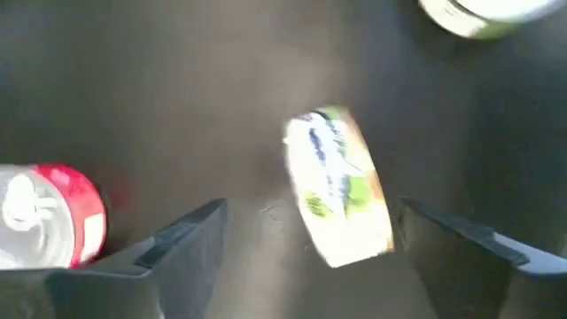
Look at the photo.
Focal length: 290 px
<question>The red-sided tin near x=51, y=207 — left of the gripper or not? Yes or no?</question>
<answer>Yes.</answer>
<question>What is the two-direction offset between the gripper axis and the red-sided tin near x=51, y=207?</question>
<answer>17.1 cm left, 4.3 cm down.</answer>
